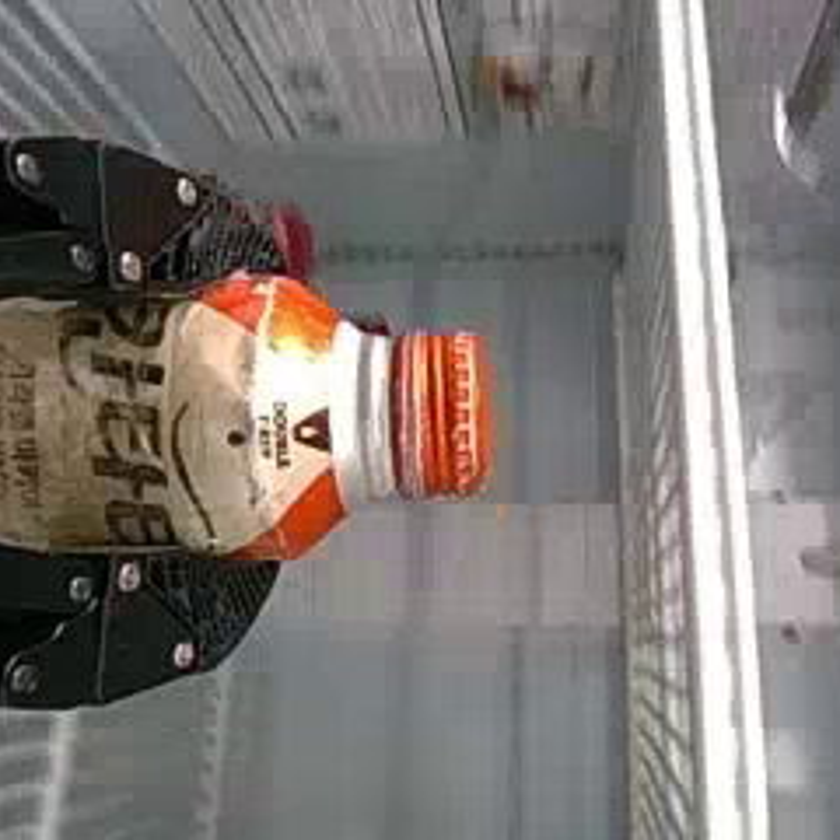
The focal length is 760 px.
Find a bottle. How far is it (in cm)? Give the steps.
Pixel: (197, 421)
Edges: (190, 299), (190, 547)
Apparent span = 547 - 299 = 248 px
Real span ≈ 5.0 cm
Distance from the camera = focal length × real span / apparent span = 760 × 5.0 / 248 = 15.3 cm
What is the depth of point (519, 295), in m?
0.592
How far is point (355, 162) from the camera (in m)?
0.469
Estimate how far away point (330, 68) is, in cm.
39.3
